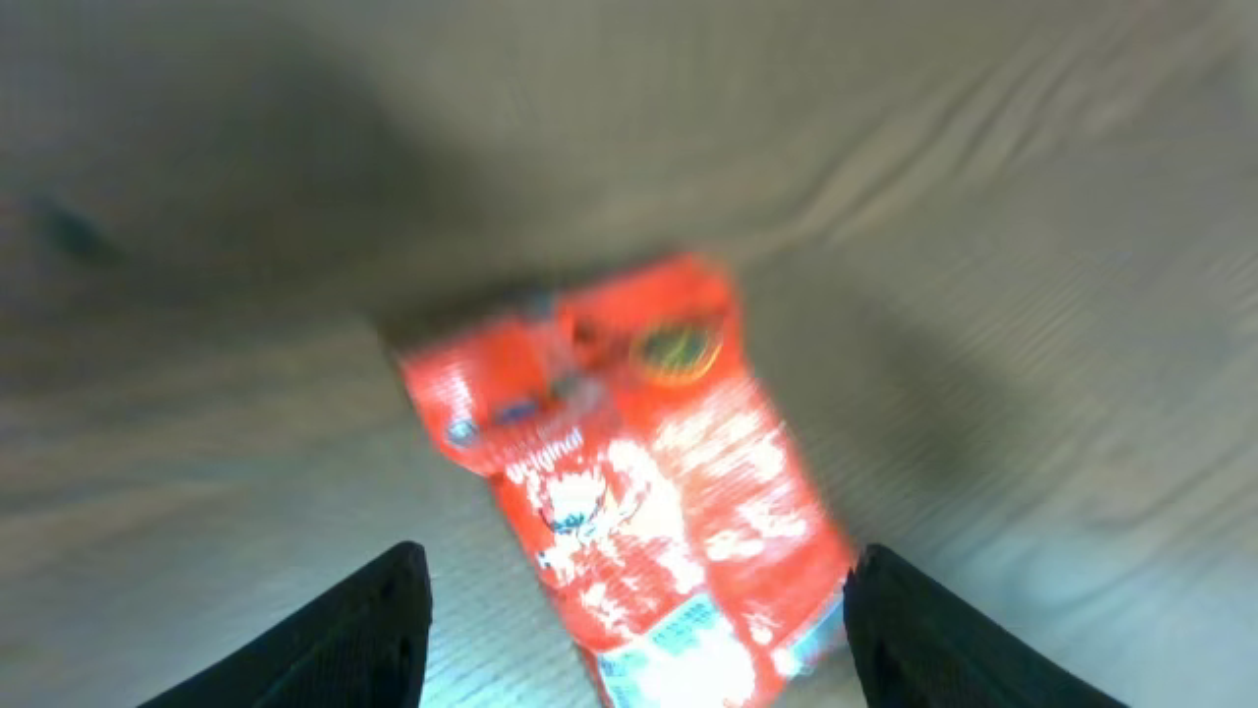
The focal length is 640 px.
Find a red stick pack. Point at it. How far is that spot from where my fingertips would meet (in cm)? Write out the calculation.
Where the fingertips would meet: at (628, 581), depth ≈ 9.5 cm
Red stick pack: at (592, 400), depth ≈ 19.9 cm
Forward = object depth - fingertip depth = 19.9 - 9.5 = 10.4 cm
Right of the fingertips ≈ -1.2 cm
Down from the fingertips ≈ -2.0 cm
Distance = √(forward² + right² + down²) = √(10.4² + (-1.2)² + (-2.0)²) = 10.7 cm
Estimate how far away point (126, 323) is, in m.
0.172
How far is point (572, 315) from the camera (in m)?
0.209
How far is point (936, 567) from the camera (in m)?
0.290
